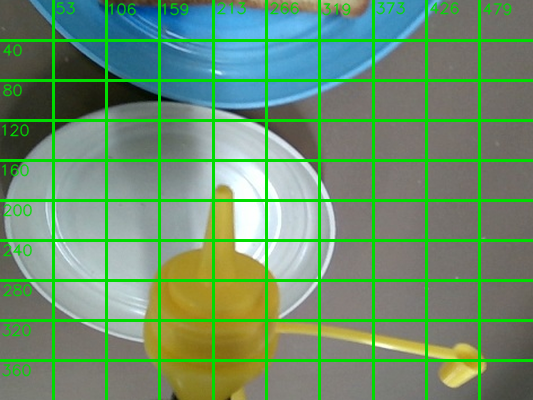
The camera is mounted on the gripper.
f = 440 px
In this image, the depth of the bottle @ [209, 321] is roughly 11.6 cm.
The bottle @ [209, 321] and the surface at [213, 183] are 15.8 cm apart.
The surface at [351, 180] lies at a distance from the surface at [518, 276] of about 18.0 cm.
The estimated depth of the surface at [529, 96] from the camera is 26.0 cm.
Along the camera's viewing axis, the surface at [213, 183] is 26.7 cm out.
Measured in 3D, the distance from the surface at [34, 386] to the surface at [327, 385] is 28.6 cm.
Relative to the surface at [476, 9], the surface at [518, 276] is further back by 13.1 cm.
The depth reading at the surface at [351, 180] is 28.4 cm.
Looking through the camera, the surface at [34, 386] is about 39.2 cm away.
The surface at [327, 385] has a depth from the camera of 43.5 cm.
